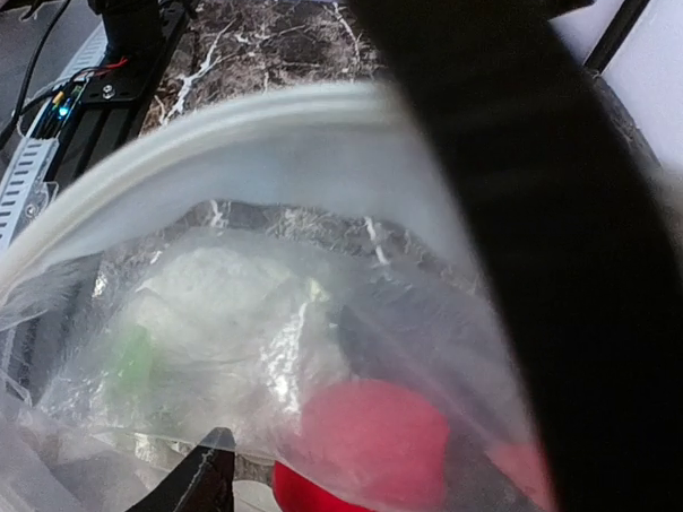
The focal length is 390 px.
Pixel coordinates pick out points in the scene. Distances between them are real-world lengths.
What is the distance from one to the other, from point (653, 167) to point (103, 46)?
2.530 ft

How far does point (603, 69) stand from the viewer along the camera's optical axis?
58.6cm

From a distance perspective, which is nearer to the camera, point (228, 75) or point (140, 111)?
point (140, 111)

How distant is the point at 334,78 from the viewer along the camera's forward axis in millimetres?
379

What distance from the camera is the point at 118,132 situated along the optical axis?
0.969ft

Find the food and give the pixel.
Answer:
(371, 439)

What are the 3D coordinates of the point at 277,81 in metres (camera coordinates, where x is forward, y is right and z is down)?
(0.361, -0.064, -0.175)

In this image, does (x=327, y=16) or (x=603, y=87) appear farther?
(x=603, y=87)

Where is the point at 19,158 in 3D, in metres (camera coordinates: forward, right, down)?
(0.263, -0.296, -0.089)

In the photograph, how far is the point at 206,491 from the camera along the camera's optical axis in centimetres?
7.1

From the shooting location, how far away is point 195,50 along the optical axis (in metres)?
0.371

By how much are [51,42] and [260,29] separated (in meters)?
0.286

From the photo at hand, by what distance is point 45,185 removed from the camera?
25.5 cm

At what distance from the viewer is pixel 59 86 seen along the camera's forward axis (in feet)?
1.030

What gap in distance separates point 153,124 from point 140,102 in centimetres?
3.7

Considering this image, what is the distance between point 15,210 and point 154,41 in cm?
22.8

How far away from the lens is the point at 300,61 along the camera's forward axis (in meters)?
0.385

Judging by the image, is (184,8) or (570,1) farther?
(184,8)
